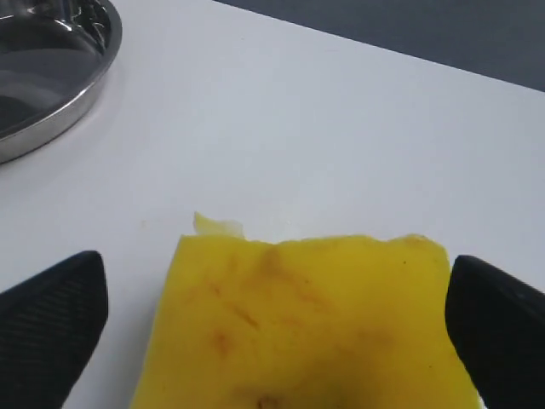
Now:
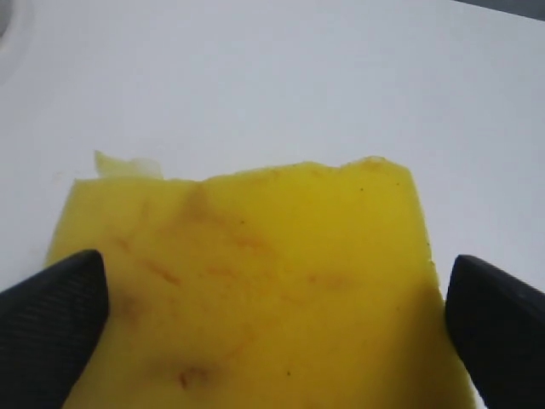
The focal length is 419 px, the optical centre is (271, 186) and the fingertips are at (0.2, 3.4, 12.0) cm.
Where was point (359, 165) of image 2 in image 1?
[403, 241]
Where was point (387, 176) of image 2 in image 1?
[426, 253]
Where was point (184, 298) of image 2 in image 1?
[260, 338]
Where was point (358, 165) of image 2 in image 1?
[403, 241]
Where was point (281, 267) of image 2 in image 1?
[336, 322]
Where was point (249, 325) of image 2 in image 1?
[310, 366]
